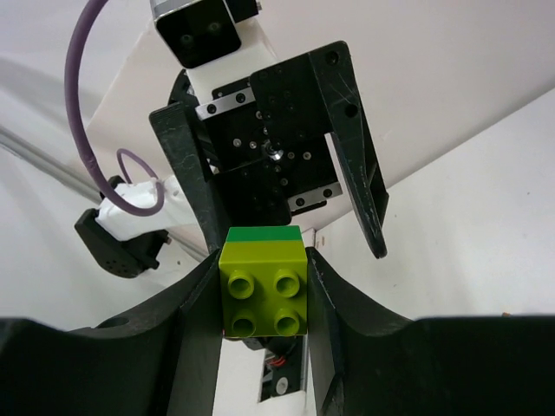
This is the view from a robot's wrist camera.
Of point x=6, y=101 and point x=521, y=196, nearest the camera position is point x=521, y=196.
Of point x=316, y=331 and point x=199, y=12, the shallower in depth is point x=316, y=331.
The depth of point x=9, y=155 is 0.824 m.
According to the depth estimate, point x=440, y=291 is 0.505 m from the camera.
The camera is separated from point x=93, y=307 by 1.126 m.
